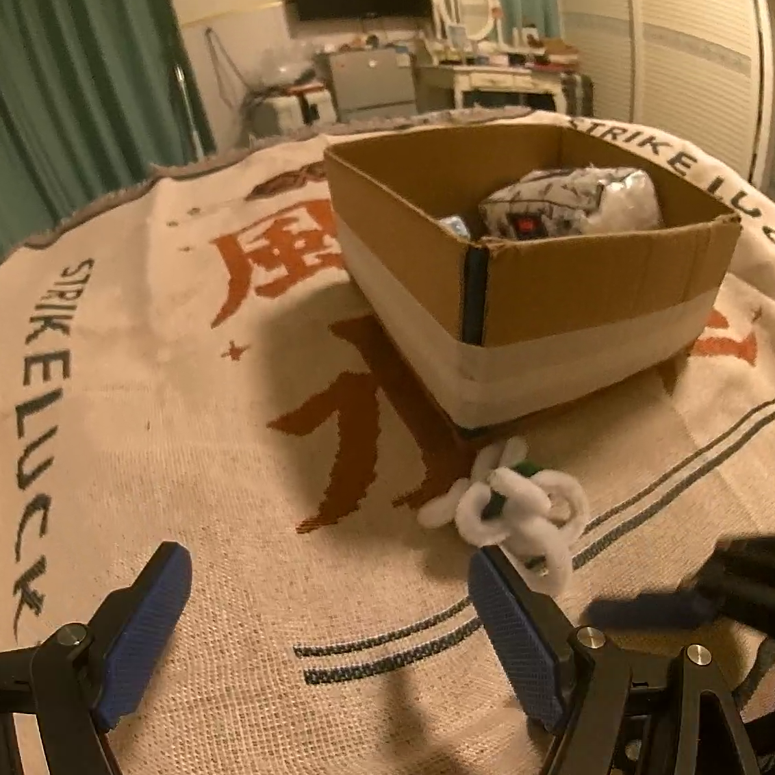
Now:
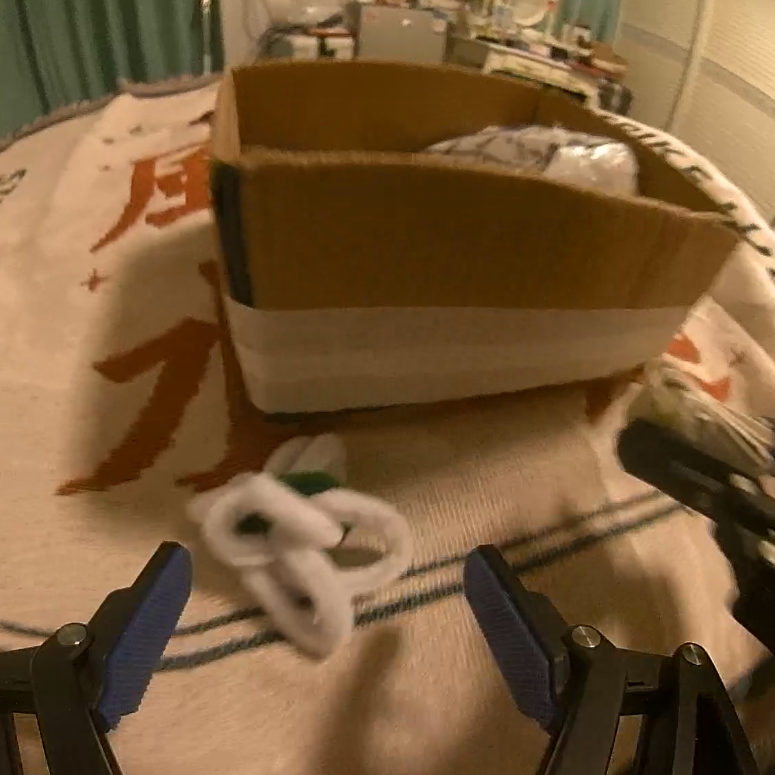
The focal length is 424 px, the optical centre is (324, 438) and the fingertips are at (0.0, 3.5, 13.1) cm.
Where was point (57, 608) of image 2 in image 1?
[344, 625]
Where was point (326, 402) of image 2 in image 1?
[516, 412]
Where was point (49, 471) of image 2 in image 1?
[276, 518]
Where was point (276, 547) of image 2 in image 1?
[512, 523]
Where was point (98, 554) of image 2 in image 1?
[356, 575]
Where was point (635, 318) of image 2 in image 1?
[687, 307]
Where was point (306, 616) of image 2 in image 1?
[540, 572]
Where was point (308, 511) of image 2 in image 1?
[535, 487]
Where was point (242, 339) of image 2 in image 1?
[463, 373]
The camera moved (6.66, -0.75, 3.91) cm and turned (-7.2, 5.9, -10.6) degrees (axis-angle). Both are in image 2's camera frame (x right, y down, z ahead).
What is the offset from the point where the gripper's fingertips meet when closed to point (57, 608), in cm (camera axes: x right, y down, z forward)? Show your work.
In image 1: (344, 625)
Lens distortion: too large to triangulate
Depth ≈ 11.1 cm
Right of the camera ≈ -8.8 cm
Down from the camera ≈ 5.6 cm
From the fingertips = (right, down, depth) - fingertips = (-8.8, 5.6, 11.1) - (0.0, 3.5, 13.1) = (-8.8, 2.1, -2.0) cm
If I closed now, would that point be between the fingertips? no
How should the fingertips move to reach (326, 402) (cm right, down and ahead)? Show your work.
In image 1: (516, 412)
Lens distortion: too large to triangulate
Depth ≈ 14.1 cm
Right of the camera = (x - centre x) * depth / focal length = (326 - 324) * 14.1 / 424 = 0.1 cm
Down from the camera = (y - centre y) * depth / focal length = (402 - 438) * 14.1 / 424 = -1.2 cm
From the fingertips = (right, down, depth) - fingertips = (0.1, -1.2, 14.1) - (0.0, 3.5, 13.1) = (0.1, -4.7, 1.0) cm
If I closed now, would that point be between the fingertips? no
